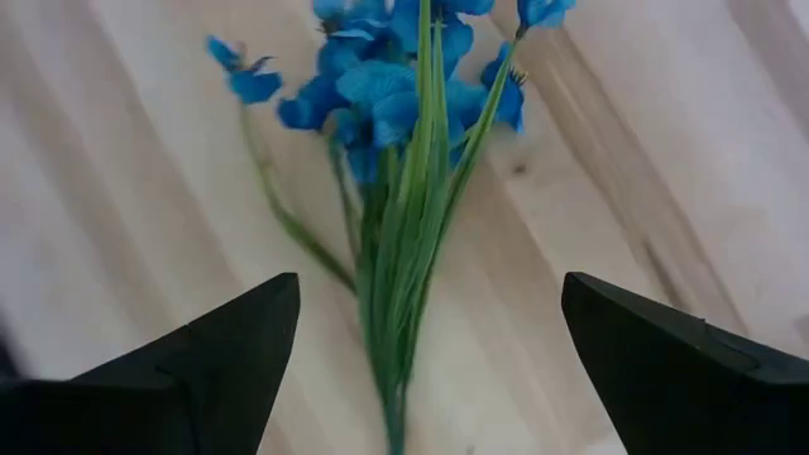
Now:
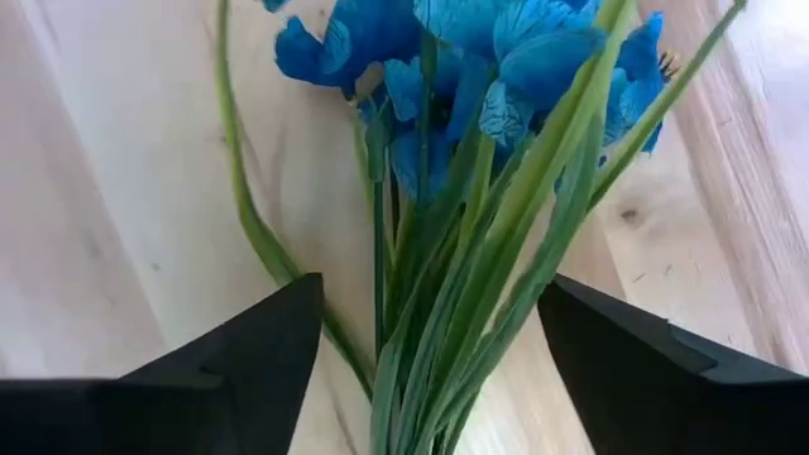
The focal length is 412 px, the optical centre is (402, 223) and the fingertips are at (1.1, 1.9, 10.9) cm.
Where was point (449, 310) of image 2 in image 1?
[387, 246]
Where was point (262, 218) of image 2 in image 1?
[284, 206]
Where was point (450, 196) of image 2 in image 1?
[379, 182]
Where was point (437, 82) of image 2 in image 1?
[362, 120]
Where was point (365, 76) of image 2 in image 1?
[329, 118]
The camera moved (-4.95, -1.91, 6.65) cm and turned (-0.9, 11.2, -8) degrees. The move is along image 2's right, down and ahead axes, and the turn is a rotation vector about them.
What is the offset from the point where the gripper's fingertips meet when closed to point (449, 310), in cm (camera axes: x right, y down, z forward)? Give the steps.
Match in image 1: (387, 246)
Lens distortion: small
With the camera's turn undone = (387, 246) rotated by (0.9, -11.2, 8) degrees = (302, 232)
Disparity in x = 302 - 449 = -147 px
Pixels from centre = 302 - 402 = -100 px
Depth = (focal length * move right - pixels from centre * move ahead) / disparity = (412 * (-4.95) - (-100) * 6.65) / (-147) = (-2039.4 - (-665)) / (-147) = -1374.4 / (-147) = 9.3 cm
Right of the camera = (x - centre x) * depth / focal length = (449 - 402) * 9.3 / 412 = 1.1 cm
Down from the camera = (y - centre y) * depth / focal length = (310 - 223) * 9.3 / 412 = 2.0 cm
Offset = (right, down, depth) - fingertips = (1.1, 2.0, 9.3) - (1.1, 1.9, 10.9) = (0.0, 0.1, -1.6) cm
Is that point where the fingertips would close? yes
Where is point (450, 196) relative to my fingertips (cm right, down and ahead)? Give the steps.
Match in image 1: (379, 182)
Lens distortion: small
With the camera's turn undone = (379, 182) rotated by (0.9, -11.2, 8) degrees = (303, 166)
Disparity in x = 303 - 450 = -147 px
Pixels from centre = 303 - 402 = -99 px
Depth = (focal length * move right - pixels from centre * move ahead) / disparity = (412 * (-4.95) - (-99) * 6.65) / (-147) = (-2039.4 - (-658.35)) / (-147) = -1381.05 / (-147) = 9.4 cm
Right of the camera = (x - centre x) * depth / focal length = (450 - 402) * 9.4 / 412 = 1.1 cm
Down from the camera = (y - centre y) * depth / focal length = (196 - 223) * 9.4 / 412 = -0.6 cm
Offset = (right, down, depth) - fingertips = (1.1, -0.6, 9.4) - (1.1, 1.9, 10.9) = (0.0, -2.5, -1.5) cm
Is that point where the fingertips would close? no
